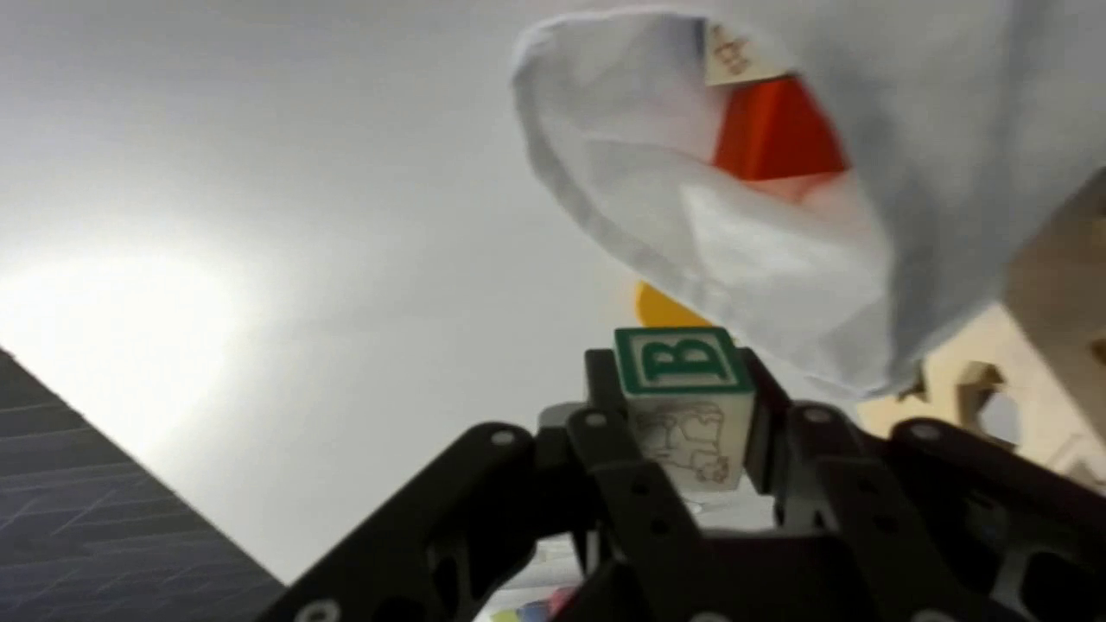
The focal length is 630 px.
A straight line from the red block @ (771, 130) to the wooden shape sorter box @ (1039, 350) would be 11.3 centimetres long.
